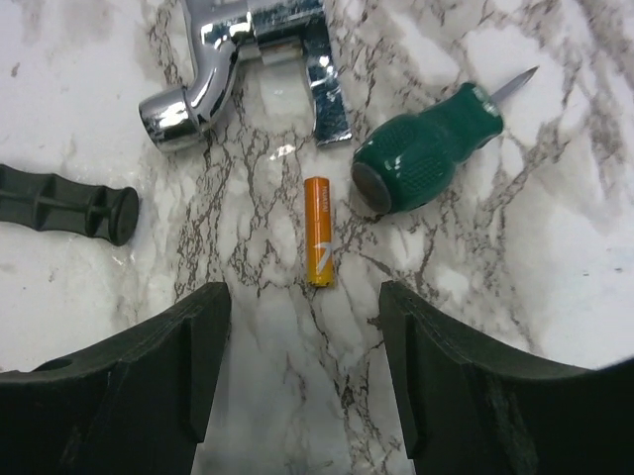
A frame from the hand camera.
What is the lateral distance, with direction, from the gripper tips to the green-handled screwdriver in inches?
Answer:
1.7 right
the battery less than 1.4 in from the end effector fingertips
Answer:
yes
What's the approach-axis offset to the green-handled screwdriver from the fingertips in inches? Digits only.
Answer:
1.2
